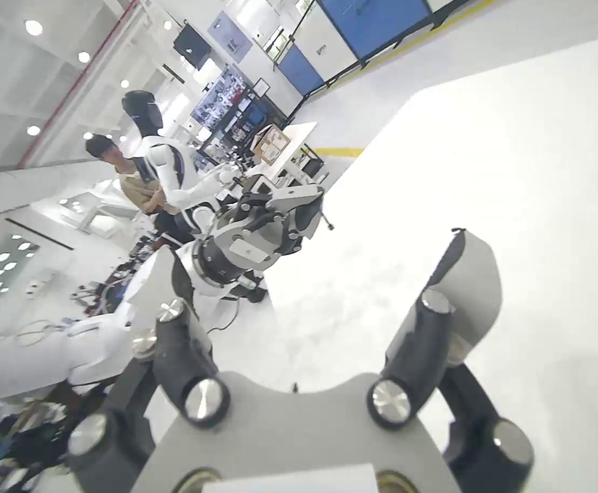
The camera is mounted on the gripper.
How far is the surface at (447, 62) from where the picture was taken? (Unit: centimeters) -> 164.5 cm
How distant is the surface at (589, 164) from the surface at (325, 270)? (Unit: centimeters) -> 34.8 cm
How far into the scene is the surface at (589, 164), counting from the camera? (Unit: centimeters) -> 19.6 cm
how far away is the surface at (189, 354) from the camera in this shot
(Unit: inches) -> 2.9 in
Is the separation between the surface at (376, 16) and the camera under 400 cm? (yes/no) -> yes
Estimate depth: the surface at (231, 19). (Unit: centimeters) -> 350.5 cm
